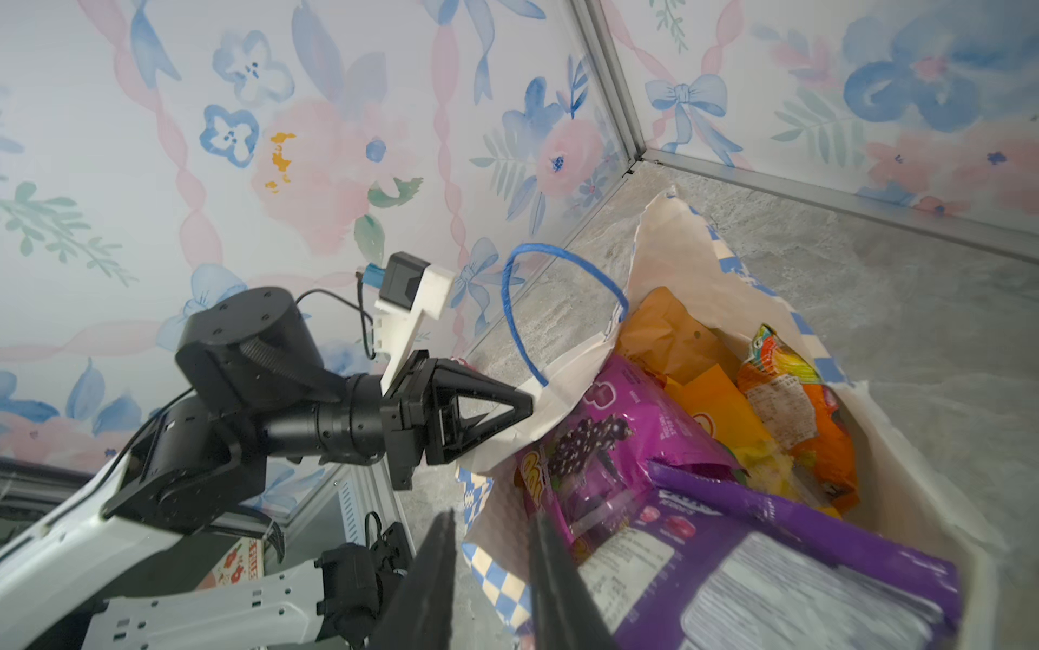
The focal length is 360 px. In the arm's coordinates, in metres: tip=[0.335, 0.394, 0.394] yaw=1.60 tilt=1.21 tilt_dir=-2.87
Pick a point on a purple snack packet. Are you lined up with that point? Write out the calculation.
Purple snack packet: pixel (730, 567)
Going straight down, the gripper lands at: (700, 606)
Offset right in the picture ≈ 0.047 m
Offset up in the picture ≈ 0.003 m
Picture right, in the arm's axes = (cos(yaw), sin(yaw)) = (cos(1.60), sin(1.60)) = (-0.029, 1.000)
Picture up, in the arm's axes = (-sin(yaw), cos(yaw)) = (-1.000, -0.029)
Move = offset right × picture right + offset up × picture up = 0.047 × (-0.029, 1.000) + 0.003 × (-1.000, -0.029) = (-0.004, 0.047) m
Goal = tip + move = (0.335, 0.394) + (-0.004, 0.047) = (0.331, 0.441) m
Distance to move = √((-0.004)² + 0.047²) = 0.047 m
Lined up (within 0.02 m)? 0.047 ≥ 0.02, so no
